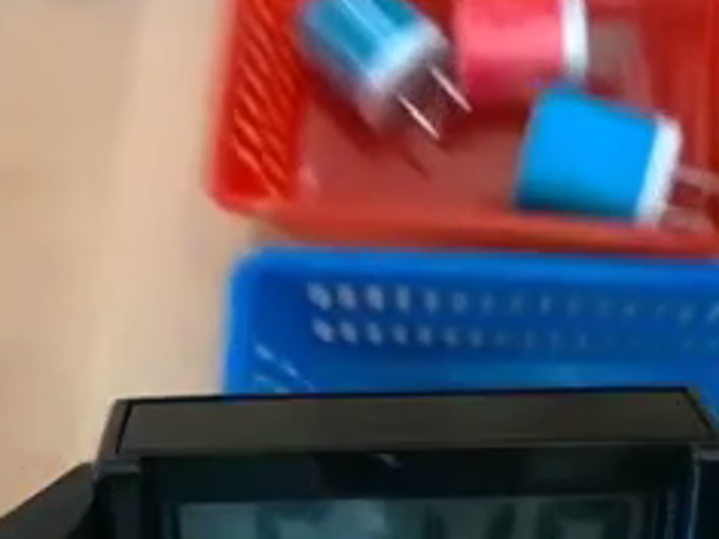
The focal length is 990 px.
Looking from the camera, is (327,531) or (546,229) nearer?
(327,531)

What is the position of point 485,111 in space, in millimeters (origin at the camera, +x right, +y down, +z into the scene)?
(37, -47, 300)

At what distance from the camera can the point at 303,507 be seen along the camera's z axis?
0.295 feet

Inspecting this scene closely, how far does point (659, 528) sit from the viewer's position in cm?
9.1

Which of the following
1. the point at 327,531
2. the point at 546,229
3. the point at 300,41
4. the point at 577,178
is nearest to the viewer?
the point at 327,531

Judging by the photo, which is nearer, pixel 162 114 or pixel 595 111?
pixel 595 111

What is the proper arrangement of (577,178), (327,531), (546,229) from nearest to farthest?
1. (327,531)
2. (546,229)
3. (577,178)

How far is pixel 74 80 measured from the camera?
0.31 meters

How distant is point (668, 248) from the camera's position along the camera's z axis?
0.772 feet

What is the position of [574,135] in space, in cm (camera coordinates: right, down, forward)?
(5.6, -3.5, 26.4)

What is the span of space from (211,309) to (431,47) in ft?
0.32

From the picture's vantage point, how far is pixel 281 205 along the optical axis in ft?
0.78

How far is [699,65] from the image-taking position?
12.02 inches

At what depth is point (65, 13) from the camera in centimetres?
31.6

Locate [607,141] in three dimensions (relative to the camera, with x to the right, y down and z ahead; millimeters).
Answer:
(65, -33, 264)

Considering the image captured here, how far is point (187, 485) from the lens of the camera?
8.9cm

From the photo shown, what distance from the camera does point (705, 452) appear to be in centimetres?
8.9

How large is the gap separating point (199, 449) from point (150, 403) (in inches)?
0.42

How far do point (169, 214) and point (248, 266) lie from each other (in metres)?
0.07

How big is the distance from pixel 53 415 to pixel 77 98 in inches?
3.91

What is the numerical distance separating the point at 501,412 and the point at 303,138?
0.712 ft

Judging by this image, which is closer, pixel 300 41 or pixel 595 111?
pixel 595 111

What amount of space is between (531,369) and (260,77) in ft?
0.37
